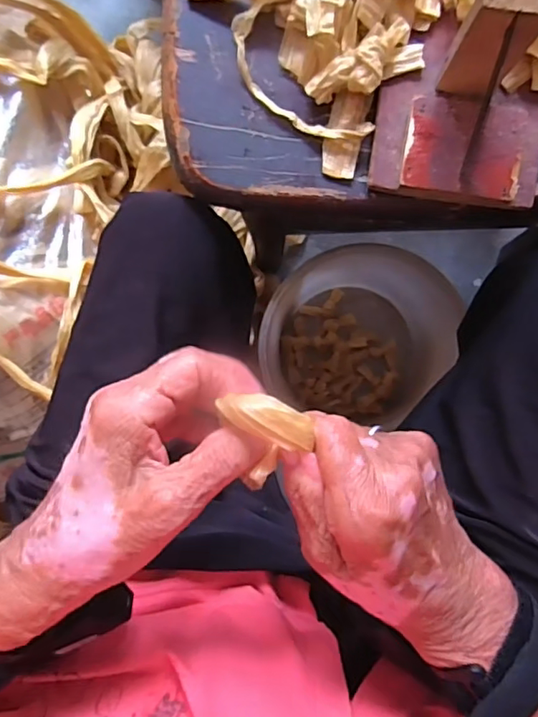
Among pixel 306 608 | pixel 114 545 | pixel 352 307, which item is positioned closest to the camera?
pixel 114 545

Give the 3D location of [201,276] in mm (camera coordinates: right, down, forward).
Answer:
(-52, -63, 409)

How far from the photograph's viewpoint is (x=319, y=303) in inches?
31.34

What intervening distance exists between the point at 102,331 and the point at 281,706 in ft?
0.840

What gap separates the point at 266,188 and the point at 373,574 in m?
0.283

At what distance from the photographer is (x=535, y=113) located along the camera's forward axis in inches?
14.80

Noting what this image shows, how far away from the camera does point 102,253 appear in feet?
1.355

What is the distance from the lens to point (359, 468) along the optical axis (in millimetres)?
217

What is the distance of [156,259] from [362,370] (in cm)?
46.2

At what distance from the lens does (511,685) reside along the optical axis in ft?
0.750

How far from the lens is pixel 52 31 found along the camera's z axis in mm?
647

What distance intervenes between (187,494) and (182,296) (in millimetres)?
210

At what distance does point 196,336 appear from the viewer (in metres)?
0.408

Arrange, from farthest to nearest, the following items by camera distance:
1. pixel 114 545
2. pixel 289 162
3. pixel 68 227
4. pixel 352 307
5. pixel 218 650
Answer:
pixel 352 307 → pixel 68 227 → pixel 289 162 → pixel 218 650 → pixel 114 545

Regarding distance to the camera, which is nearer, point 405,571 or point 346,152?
point 405,571

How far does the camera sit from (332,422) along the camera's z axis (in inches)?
9.04

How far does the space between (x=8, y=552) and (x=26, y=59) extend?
60.6cm

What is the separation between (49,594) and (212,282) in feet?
0.841

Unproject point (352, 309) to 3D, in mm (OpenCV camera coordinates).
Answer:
(126, -75, 794)

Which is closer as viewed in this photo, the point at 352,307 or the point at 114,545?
the point at 114,545

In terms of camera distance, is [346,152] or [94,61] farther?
[94,61]

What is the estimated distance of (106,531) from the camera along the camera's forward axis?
0.214 m

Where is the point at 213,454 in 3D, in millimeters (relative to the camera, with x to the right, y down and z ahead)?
(-23, 40, 221)
